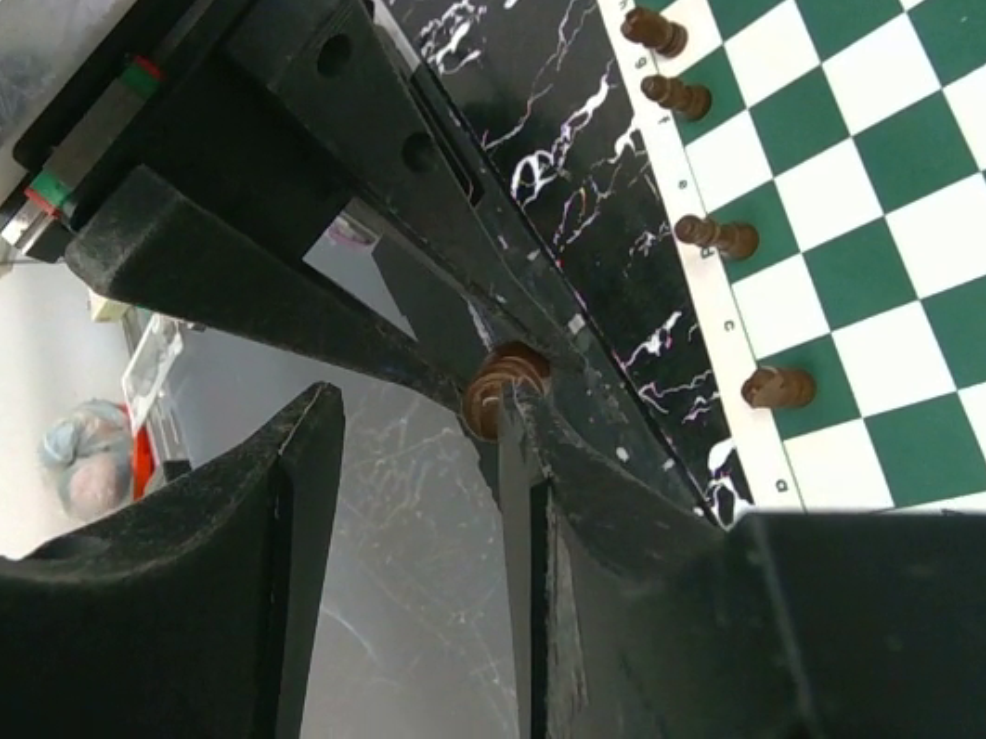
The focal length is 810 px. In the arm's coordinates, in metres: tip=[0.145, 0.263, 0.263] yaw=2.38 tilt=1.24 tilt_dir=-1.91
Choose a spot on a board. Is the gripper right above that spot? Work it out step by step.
Board: pixel (957, 13)
Spot straight below the gripper: (930, 411)
Offset right in the image ≈ 0.027 m
Offset up in the image ≈ 0.150 m
Image right, in the arm's axes = (cos(yaw), sin(yaw)) = (cos(2.38), sin(2.38)) = (-0.724, 0.690)
Image up, in the arm's axes = (-sin(yaw), cos(yaw)) = (-0.690, -0.724)
Move = offset right * image right + offset up * image up = 0.027 * (-0.724, 0.690) + 0.150 * (-0.690, -0.724) = (-0.123, -0.090) m
Goal = tip + move = (0.145, 0.263) + (-0.123, -0.090) = (0.022, 0.173) m
Distance to move = sqrt((-0.123)^2 + (-0.090)^2) = 0.152 m
Lined up (within 0.02 m)? 0.152 >= 0.02, so no
